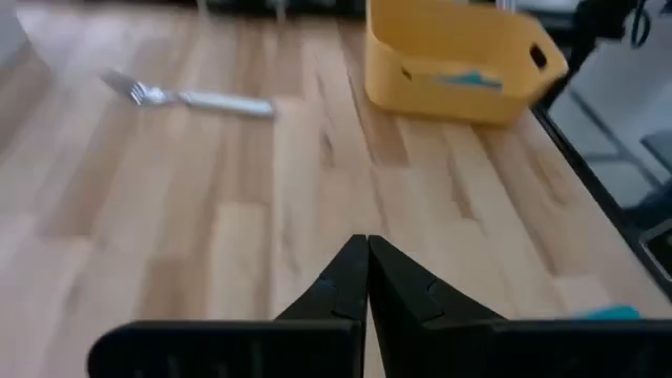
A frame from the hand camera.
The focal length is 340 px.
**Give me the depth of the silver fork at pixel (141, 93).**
351 mm

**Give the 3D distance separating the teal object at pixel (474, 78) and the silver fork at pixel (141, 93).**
393 mm

